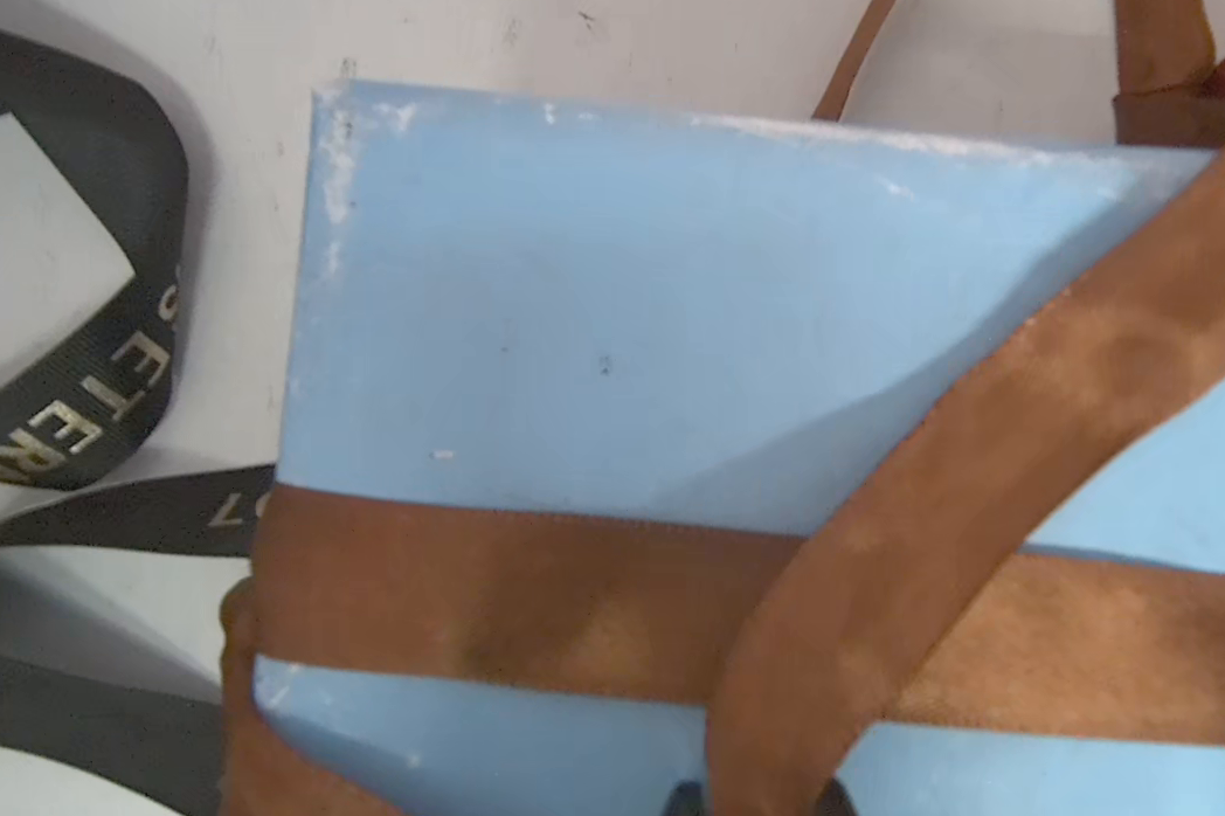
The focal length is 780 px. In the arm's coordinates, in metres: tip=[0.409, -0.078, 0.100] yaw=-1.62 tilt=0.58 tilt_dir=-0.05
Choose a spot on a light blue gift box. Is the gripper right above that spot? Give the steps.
Light blue gift box: at (629, 312)
Spot straight below the gripper: (693, 784)
Offset right in the picture ≈ -0.008 m
Offset up in the picture ≈ 0.054 m
Picture right, in the arm's axes = (cos(yaw), sin(yaw)) = (cos(-1.62), sin(-1.62)) = (-0.049, -0.999)
Picture up, in the arm's axes = (-sin(yaw), cos(yaw)) = (0.999, -0.049)
Move = offset right * picture right + offset up * picture up = -0.008 * (-0.049, -0.999) + 0.054 * (0.999, -0.049) = (0.054, 0.005) m
Target = tip + move = (0.409, -0.078) + (0.054, 0.005) = (0.463, -0.073) m
Length of the move = sqrt(0.054^2 + 0.005^2) = 0.054 m
Lined up (within 0.02 m)? 0.054 >= 0.02, so no
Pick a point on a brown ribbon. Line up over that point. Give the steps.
Brown ribbon: at (948, 628)
Spot straight below the gripper: (693, 784)
Offset right in the picture ≈ 0.031 m
Offset up in the picture ≈ 0.018 m
Picture right, in the arm's axes = (cos(yaw), sin(yaw)) = (cos(-1.62), sin(-1.62)) = (-0.049, -0.999)
Picture up, in the arm's axes = (-sin(yaw), cos(yaw)) = (0.999, -0.049)
Move = offset right * picture right + offset up * picture up = 0.031 * (-0.049, -0.999) + 0.018 * (0.999, -0.049) = (0.016, -0.032) m
Target = tip + move = (0.409, -0.078) + (0.016, -0.032) = (0.425, -0.110) m
Length of the move = sqrt(0.016^2 + (-0.032)^2) = 0.036 m
Lined up before moving (within 0.02 m)? 0.036 >= 0.02, so no
